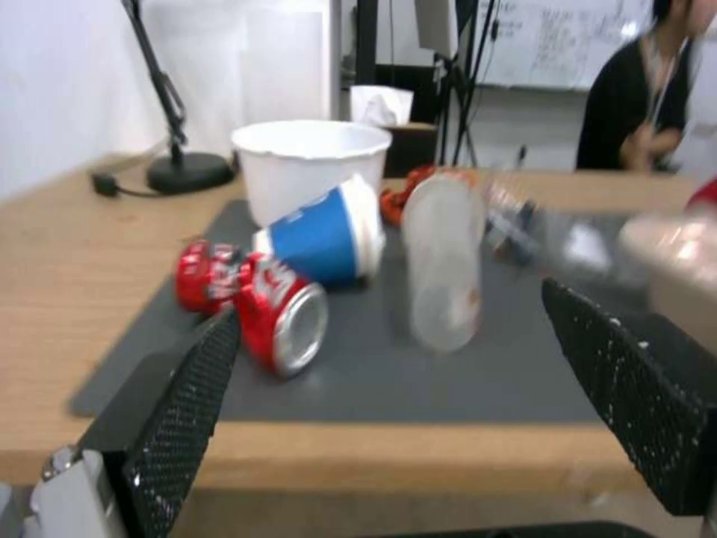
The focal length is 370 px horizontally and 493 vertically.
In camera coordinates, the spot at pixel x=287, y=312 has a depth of 27 cm.
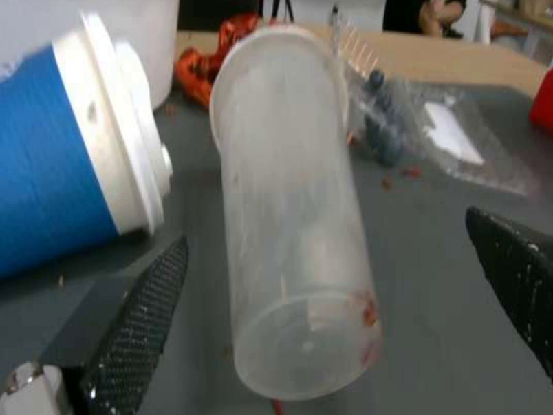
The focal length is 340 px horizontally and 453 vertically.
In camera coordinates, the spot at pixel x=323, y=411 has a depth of 14 cm.
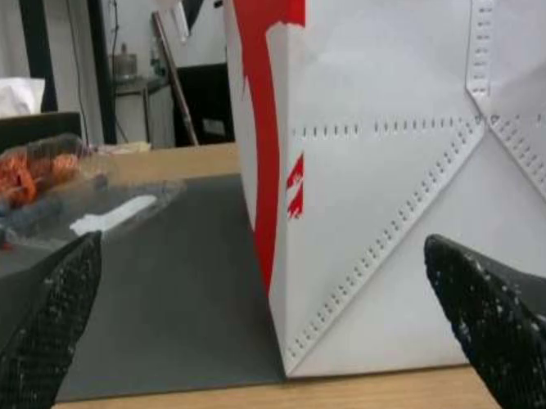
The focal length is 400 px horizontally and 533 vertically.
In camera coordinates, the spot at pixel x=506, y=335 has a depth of 9 cm.
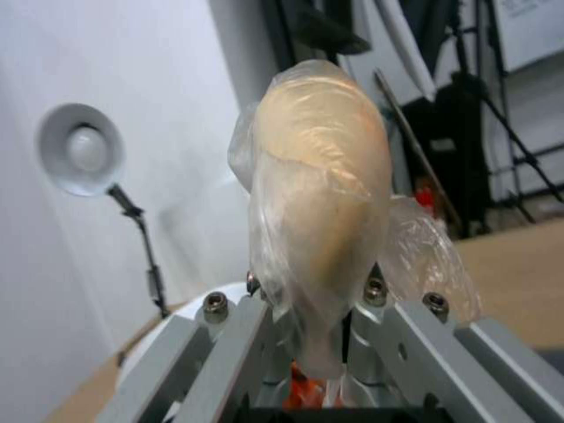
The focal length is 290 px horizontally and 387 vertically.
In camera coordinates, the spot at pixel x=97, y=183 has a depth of 52 cm.
